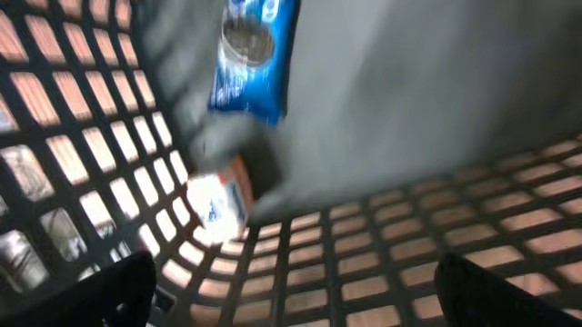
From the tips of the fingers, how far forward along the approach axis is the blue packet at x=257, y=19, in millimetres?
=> 176 millimetres.
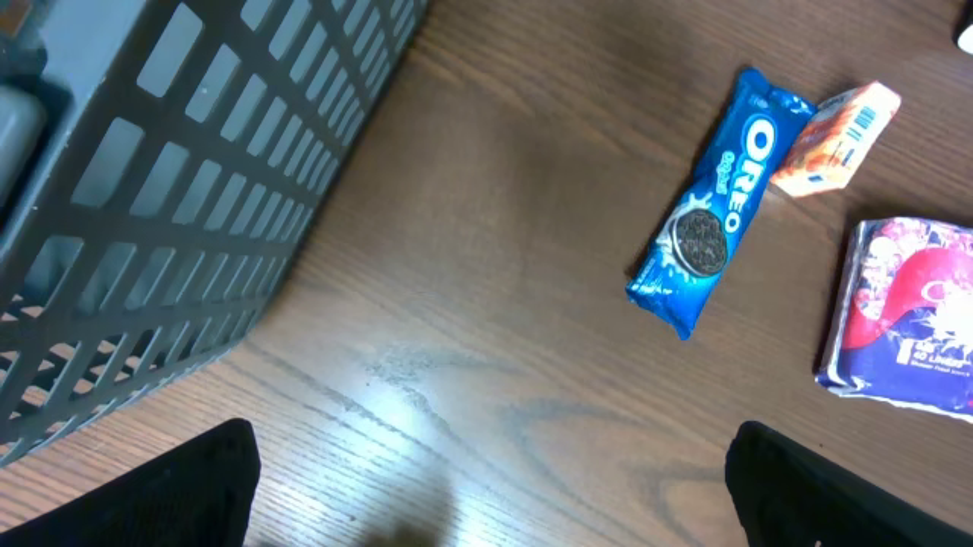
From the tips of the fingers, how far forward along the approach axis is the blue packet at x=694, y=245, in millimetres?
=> 247 millimetres.
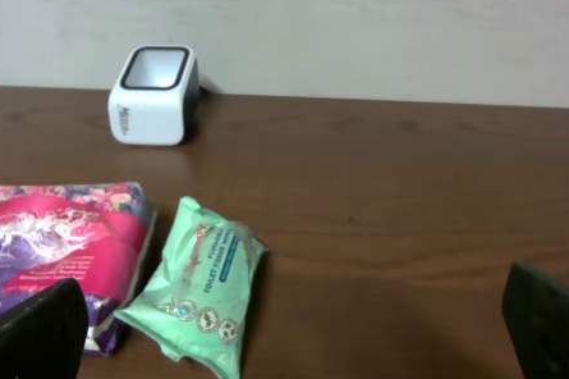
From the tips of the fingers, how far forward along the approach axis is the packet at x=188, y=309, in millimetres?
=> 112 millimetres.
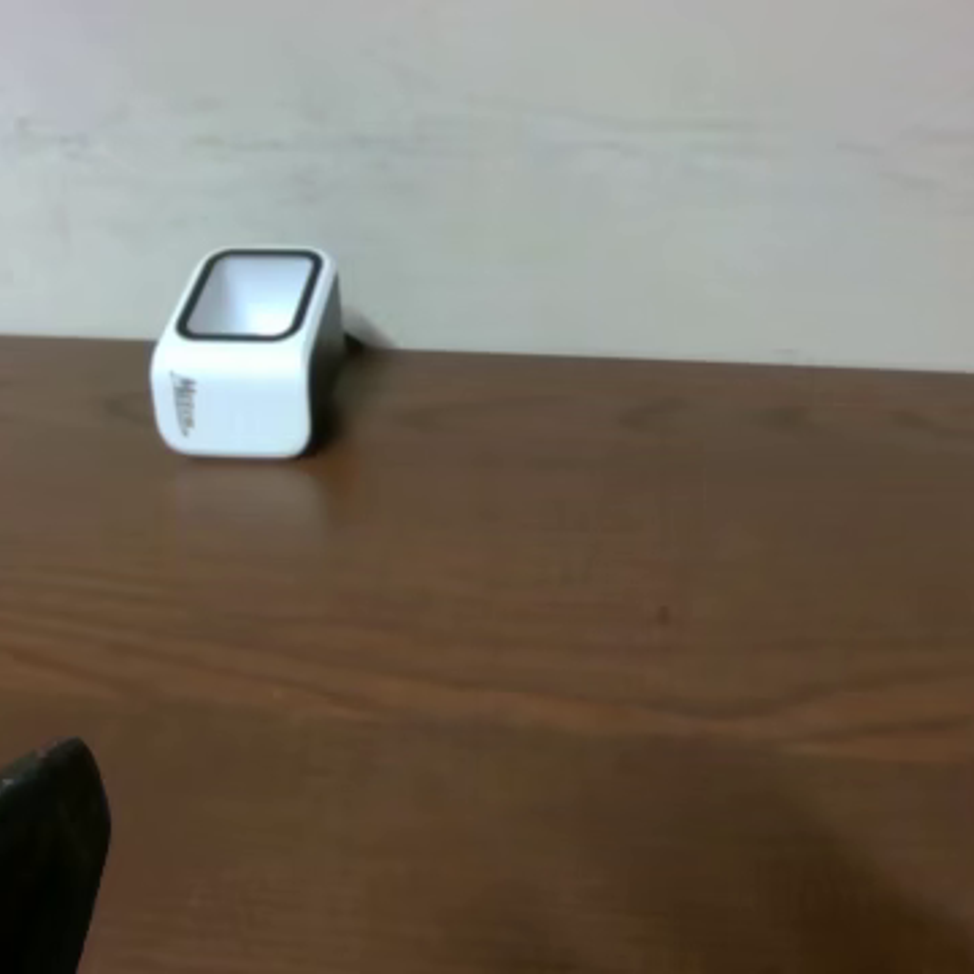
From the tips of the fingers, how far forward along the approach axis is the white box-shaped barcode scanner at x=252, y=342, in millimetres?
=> 379 millimetres.
